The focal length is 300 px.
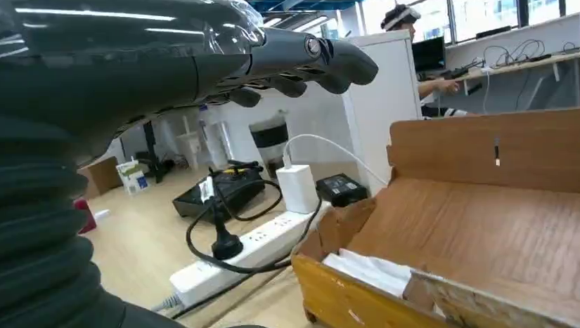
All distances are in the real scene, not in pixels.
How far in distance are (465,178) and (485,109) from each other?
224.1cm

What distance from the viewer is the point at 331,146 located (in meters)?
0.717

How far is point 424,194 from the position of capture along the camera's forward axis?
10.79 inches

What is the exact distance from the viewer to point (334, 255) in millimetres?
250

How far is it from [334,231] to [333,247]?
1.4cm

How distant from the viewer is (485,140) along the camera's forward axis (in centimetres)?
24.0

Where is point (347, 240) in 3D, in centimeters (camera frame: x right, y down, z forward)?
(5.2, 6.9, 26.8)

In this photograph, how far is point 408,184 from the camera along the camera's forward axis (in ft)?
0.967

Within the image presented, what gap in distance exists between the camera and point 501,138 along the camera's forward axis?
0.757 feet

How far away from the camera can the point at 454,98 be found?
2.201m

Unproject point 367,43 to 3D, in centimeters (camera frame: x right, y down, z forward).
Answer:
(11.6, -17.9, 44.7)

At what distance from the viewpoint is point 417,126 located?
0.277 m

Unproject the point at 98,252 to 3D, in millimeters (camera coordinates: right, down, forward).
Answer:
(-361, 168, 571)

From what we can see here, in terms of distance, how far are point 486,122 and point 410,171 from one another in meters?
0.082

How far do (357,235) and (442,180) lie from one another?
0.311ft

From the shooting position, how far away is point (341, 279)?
0.624 ft
